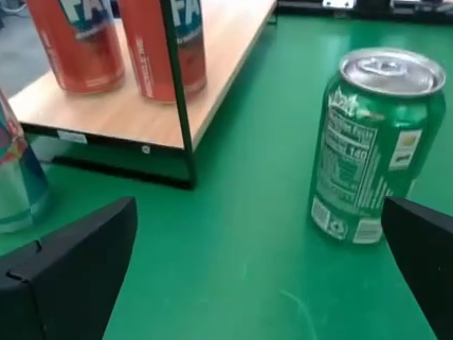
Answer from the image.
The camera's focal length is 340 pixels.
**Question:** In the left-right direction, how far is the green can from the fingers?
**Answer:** Right: 6.9 cm.

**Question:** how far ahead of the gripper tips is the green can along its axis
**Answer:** 7.7 cm.

